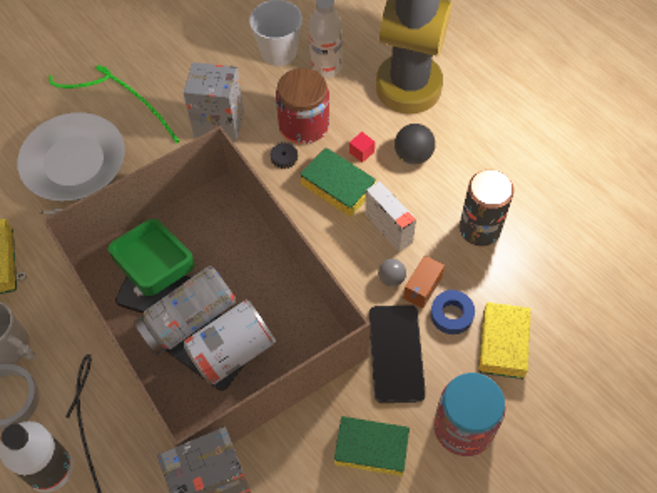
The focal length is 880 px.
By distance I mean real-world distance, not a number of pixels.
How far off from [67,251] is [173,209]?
0.177 m

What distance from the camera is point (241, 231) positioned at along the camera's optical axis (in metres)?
1.386

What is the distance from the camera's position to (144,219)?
1398 millimetres

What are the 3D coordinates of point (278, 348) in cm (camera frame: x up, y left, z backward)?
(-15.0, 7.4, -128.8)

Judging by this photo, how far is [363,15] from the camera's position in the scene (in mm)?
1608

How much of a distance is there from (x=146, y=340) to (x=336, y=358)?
0.264 m

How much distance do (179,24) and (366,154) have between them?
17.86 inches

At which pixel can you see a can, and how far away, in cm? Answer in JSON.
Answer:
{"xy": [485, 208], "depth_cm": 127.0}

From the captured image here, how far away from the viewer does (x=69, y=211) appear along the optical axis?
1.278 metres

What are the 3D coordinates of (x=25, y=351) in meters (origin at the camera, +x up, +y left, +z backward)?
(-0.149, 0.427, -1.230)

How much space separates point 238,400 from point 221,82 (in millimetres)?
499

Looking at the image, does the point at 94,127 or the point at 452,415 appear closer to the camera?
the point at 452,415

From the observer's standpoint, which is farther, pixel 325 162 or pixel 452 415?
pixel 325 162

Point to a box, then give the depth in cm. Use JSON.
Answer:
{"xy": [214, 99], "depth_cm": 138.0}

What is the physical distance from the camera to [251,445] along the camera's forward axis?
1221 millimetres

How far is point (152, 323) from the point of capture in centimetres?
120.9

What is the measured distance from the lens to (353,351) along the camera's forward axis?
1224mm

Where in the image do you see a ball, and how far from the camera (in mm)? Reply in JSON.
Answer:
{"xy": [415, 144], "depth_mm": 1393}

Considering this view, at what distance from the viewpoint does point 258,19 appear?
59.96 inches
